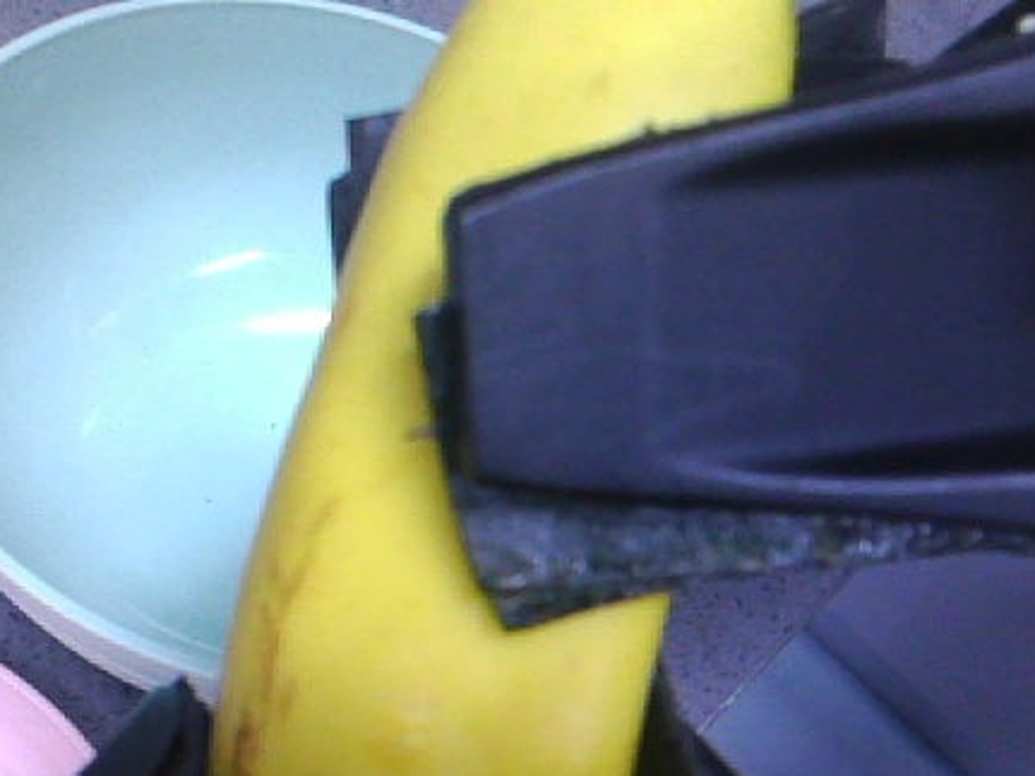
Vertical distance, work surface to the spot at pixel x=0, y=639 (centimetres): 0
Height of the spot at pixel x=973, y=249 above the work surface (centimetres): 25
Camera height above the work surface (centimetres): 30
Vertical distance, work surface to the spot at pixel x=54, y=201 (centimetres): 5
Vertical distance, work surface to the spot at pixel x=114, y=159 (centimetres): 5
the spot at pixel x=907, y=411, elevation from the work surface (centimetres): 24
